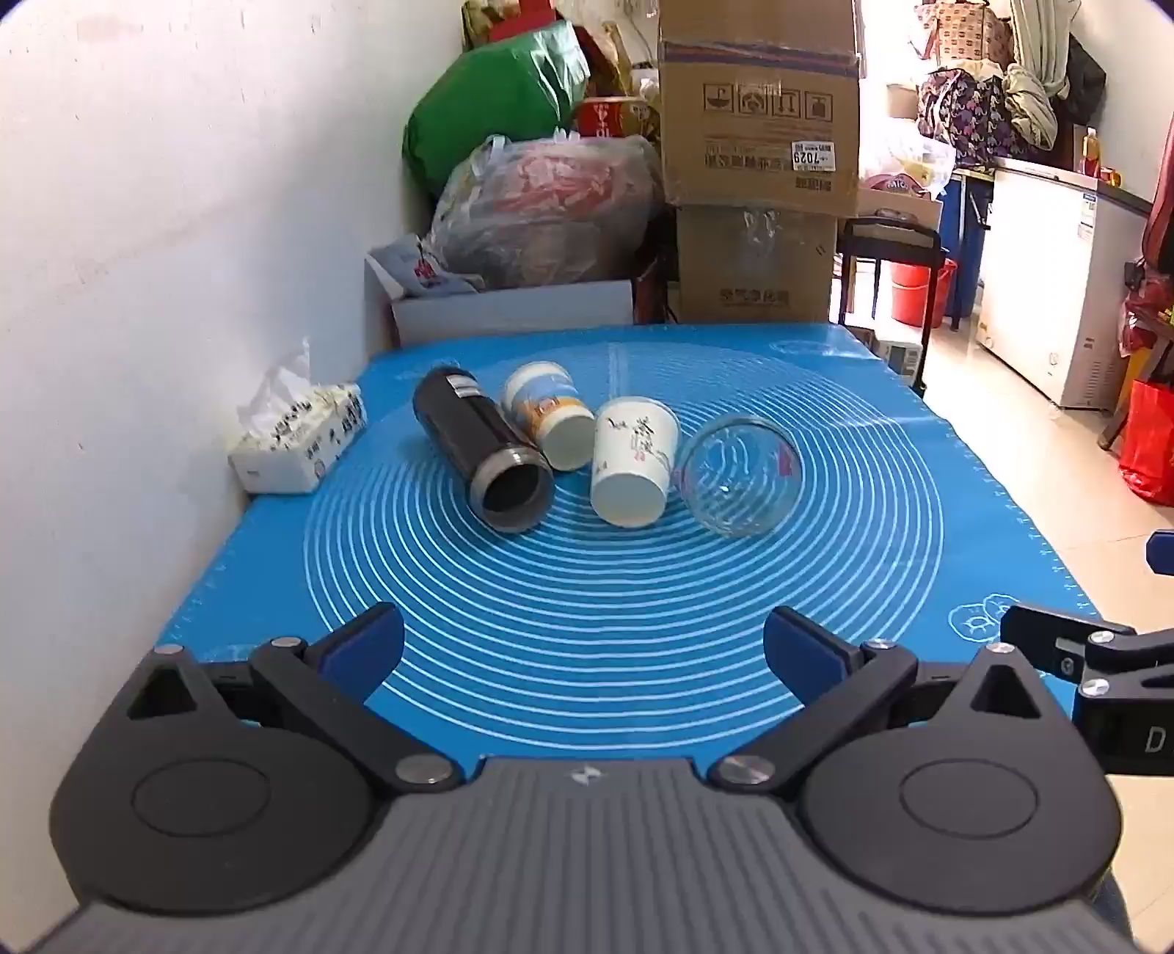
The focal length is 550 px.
Held up as a printed transparency and seen from its printed side, which side of the black flask would the tissue pack be on, left or right?
left

Would pulling the tissue pack to the right bring it closer to the centre of the photo?
yes

